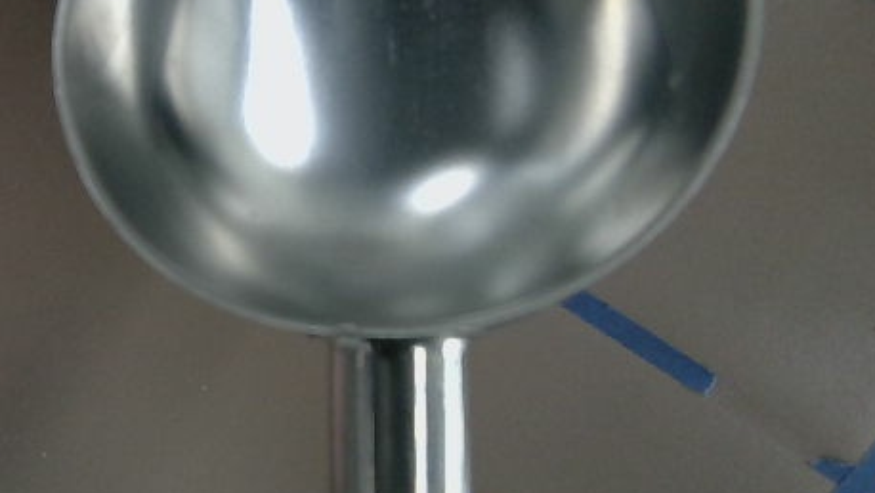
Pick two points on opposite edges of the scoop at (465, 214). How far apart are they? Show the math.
Actual span ~ 8.9 cm
Endpoints: (107, 214), (673, 214)
Span in pixels = 673 - 107 = 566 px
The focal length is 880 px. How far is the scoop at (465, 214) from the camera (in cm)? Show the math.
Distance = focal length * actual span / span in pixels = 880 * 8.9 / 566 = 13.8 cm
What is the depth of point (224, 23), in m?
0.138
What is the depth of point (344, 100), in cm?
13.5
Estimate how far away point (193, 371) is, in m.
0.338
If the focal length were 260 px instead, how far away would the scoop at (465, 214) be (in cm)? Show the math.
Distance = focal length * actual span / span in pixels = 260 * 8.9 / 566 = 4.1 cm
